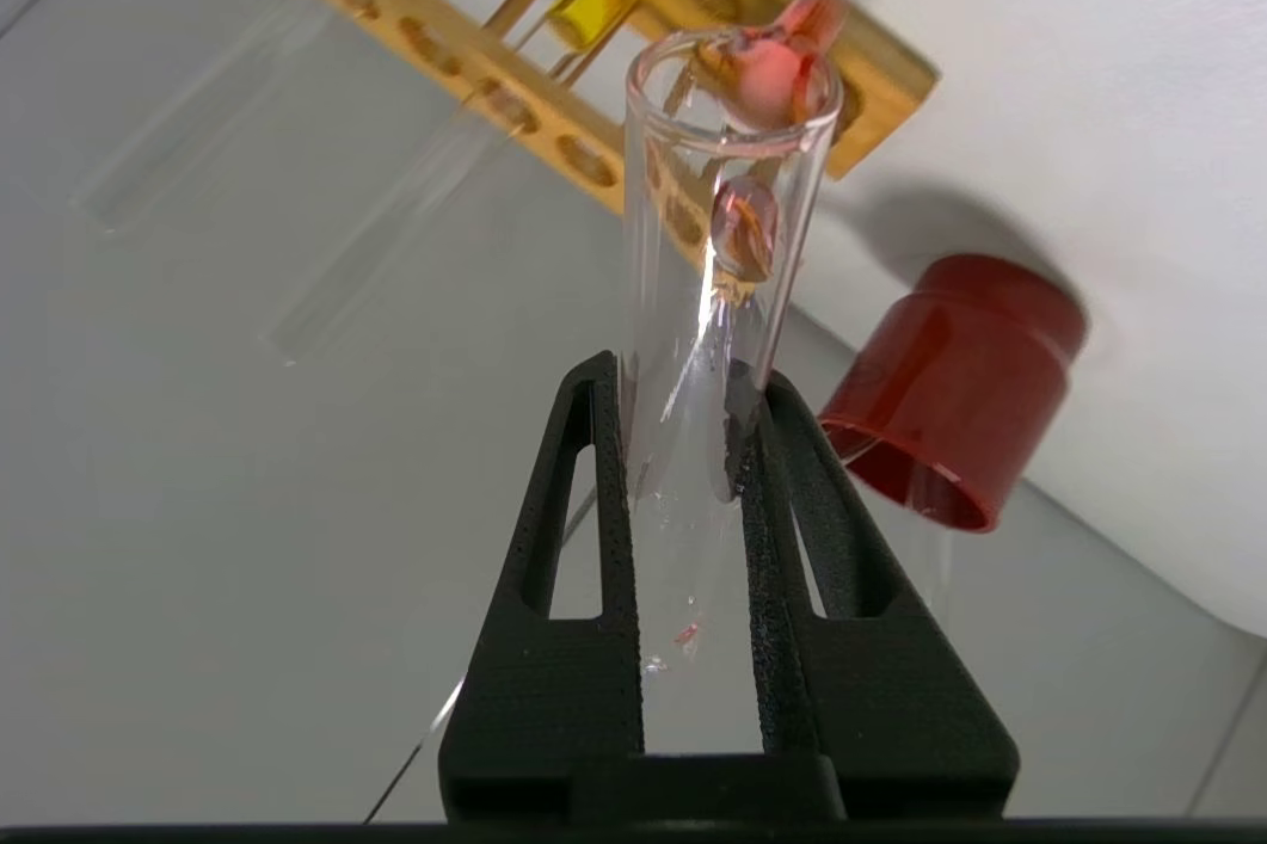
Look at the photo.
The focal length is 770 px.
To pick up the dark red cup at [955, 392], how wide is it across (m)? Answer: 0.075 meters
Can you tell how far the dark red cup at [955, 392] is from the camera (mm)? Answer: Depth: 285 millimeters.
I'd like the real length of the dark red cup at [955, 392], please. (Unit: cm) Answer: That's around 11.3 centimeters.
